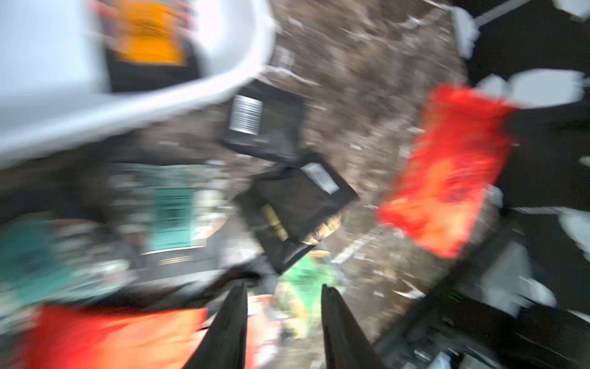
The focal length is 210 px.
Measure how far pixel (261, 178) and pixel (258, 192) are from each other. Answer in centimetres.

1.5 centimetres

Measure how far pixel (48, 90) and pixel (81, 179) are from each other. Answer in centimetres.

6.3 centimetres

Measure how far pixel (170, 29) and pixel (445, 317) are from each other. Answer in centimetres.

47.4 centimetres

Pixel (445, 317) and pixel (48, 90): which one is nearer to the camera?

pixel (48, 90)

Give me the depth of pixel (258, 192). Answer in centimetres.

20.5 centimetres

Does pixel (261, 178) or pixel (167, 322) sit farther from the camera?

pixel (261, 178)

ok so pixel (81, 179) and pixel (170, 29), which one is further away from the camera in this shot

pixel (170, 29)

